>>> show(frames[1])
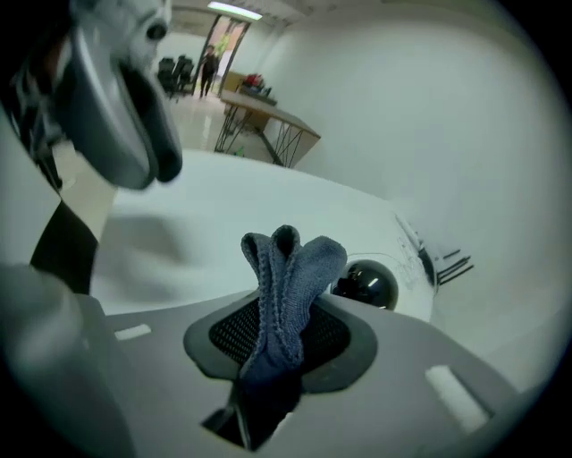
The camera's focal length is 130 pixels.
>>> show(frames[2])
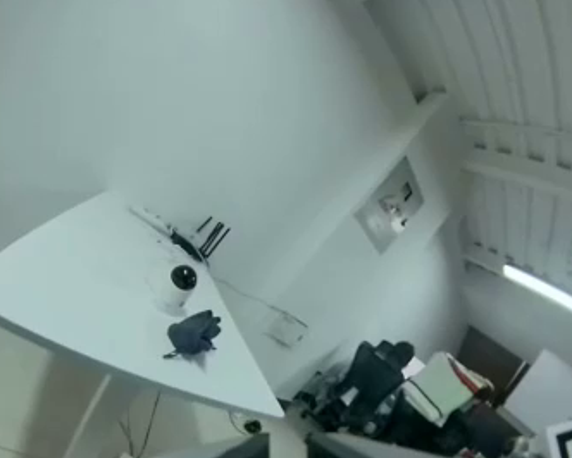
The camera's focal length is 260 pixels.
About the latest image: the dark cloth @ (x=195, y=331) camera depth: 42.9 cm
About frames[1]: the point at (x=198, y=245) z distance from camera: 15.2 cm
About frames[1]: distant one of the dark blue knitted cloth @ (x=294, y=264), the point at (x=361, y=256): the point at (x=361, y=256)
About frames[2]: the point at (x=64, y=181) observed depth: 106.1 cm
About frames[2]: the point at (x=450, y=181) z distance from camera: 204.1 cm
